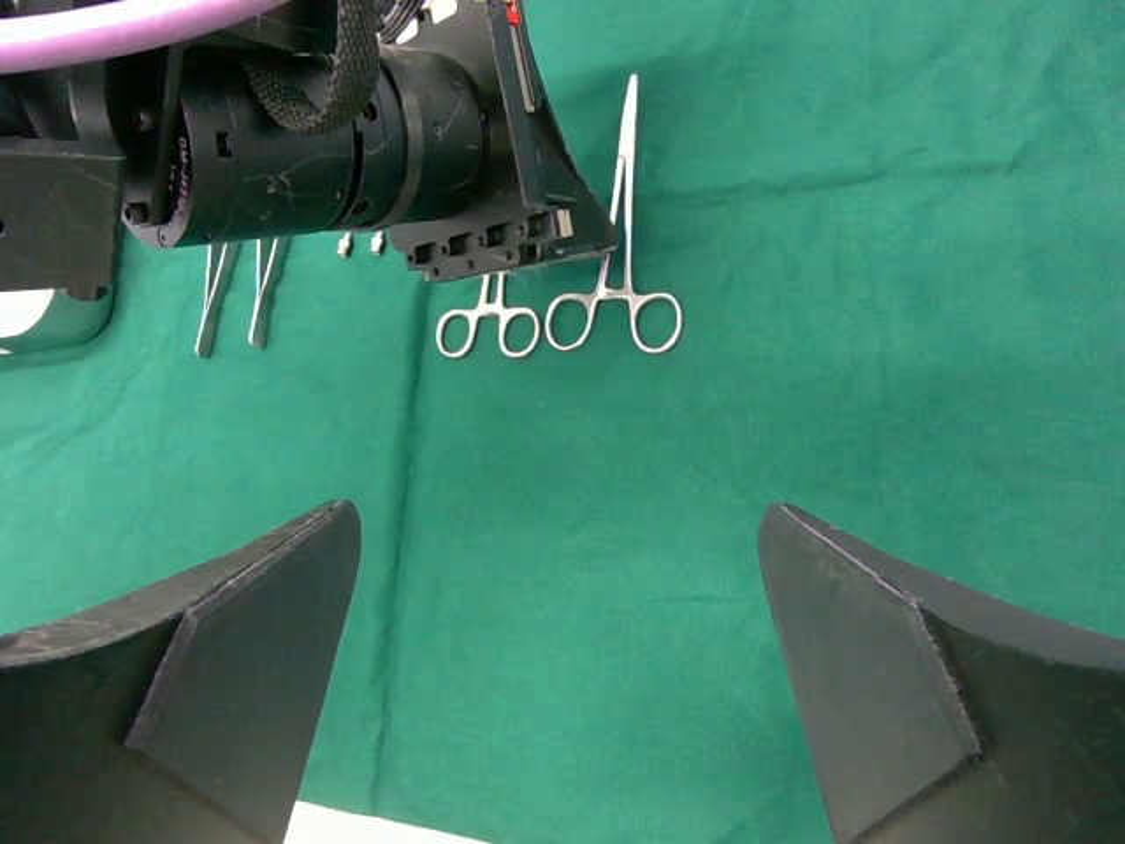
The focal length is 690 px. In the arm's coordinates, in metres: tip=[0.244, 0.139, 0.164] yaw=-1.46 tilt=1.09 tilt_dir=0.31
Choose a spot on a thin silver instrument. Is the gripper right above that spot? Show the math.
Thin silver instrument: pixel (489, 306)
Where the gripper would land: (686, 527)
Offset right in the image ≈ -0.096 m
Offset up in the image ≈ 0.111 m
Image right, in the arm's axes = (cos(yaw), sin(yaw)) = (cos(-1.46), sin(-1.46)) = (0.111, -0.994)
Image up, in the arm's axes = (-sin(yaw), cos(yaw)) = (0.994, 0.111)
Move = offset right × image right + offset up × image up = -0.096 × (0.111, -0.994) + 0.111 × (0.994, 0.111) = (0.100, 0.108) m
Target = tip + move = (0.244, 0.139) + (0.100, 0.108) = (0.344, 0.247) m
Length of the move = √(0.100² + 0.108²) = 0.147 m
Lined up (within 0.02 m)? 0.147 ≥ 0.02, so no
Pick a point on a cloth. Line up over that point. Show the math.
Cloth: pixel (881, 183)
Where the gripper would land: (686, 527)
Offset right in the image ≈ 0.090 m
Offset up in the image ≈ 0.148 m
Image right, in the arm's axes = (cos(yaw), sin(yaw)) = (cos(-1.46), sin(-1.46)) = (0.111, -0.994)
Image up, in the arm's axes = (-sin(yaw), cos(yaw)) = (0.994, 0.111)
Move = offset right × image right + offset up × image up = 0.090 × (0.111, -0.994) + 0.148 × (0.994, 0.111) = (0.157, -0.073) m
Target = tip + move = (0.244, 0.139) + (0.157, -0.073) = (0.401, 0.066) m
Length of the move = √(0.157² + (-0.073)²) = 0.173 m
Lined up already (within 0.02 m)? 0.173 ≥ 0.02, so no
